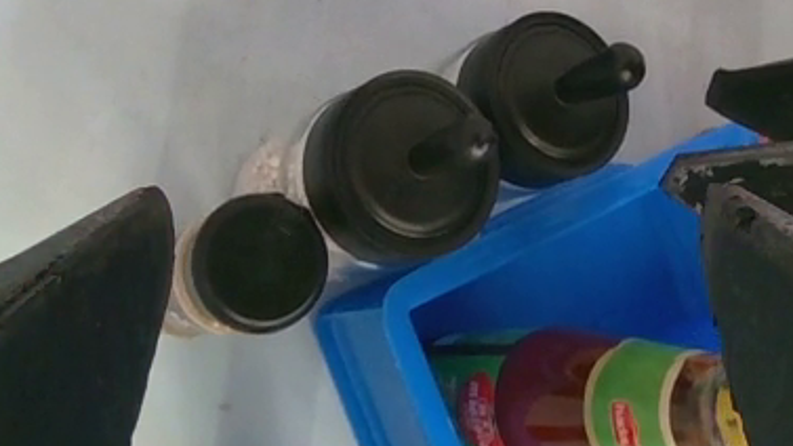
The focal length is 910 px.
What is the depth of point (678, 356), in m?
0.259
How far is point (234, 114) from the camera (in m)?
0.380
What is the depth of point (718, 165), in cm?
26.8
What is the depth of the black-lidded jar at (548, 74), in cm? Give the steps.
Real span ≈ 6.1 cm
Edges: (518, 19), (600, 166)
Span in pixels = sqrt((600 - 518)^2 + (166 - 19)^2) = 168 px
Depth = focal length * real span / span in pixels = 910 * 6.1 / 168 = 33.0 cm
